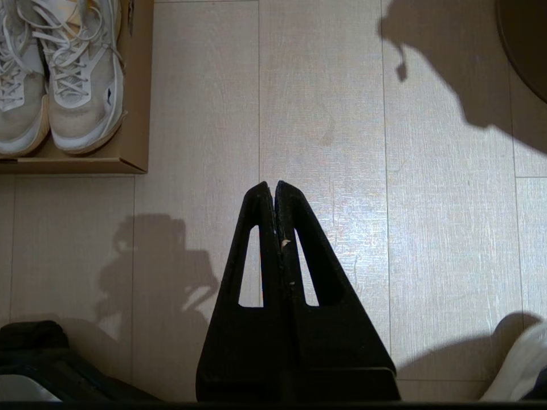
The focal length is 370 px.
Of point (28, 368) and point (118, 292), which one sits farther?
point (118, 292)

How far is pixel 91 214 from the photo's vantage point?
58.9 cm

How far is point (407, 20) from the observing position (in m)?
0.63

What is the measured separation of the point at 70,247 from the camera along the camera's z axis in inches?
22.96

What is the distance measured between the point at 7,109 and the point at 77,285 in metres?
0.30

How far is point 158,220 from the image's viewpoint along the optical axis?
594 millimetres

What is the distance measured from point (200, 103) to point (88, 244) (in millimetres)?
301

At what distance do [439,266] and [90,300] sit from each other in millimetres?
570

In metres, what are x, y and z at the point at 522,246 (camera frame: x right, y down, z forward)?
(0.402, 0.068, 0.624)

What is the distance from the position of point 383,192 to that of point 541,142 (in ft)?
0.90

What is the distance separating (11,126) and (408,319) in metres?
0.69

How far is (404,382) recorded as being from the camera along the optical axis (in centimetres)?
59.5

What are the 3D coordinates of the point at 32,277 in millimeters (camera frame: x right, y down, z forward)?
(-400, 120, 577)

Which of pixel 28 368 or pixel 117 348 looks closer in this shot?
pixel 28 368

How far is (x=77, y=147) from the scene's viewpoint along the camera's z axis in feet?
1.78

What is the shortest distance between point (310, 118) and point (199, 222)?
0.830 feet

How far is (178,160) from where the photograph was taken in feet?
1.98

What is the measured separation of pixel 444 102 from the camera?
0.63m

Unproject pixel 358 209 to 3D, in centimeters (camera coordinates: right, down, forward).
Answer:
(13.7, 0.6, 61.2)

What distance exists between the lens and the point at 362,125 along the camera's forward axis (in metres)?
0.62
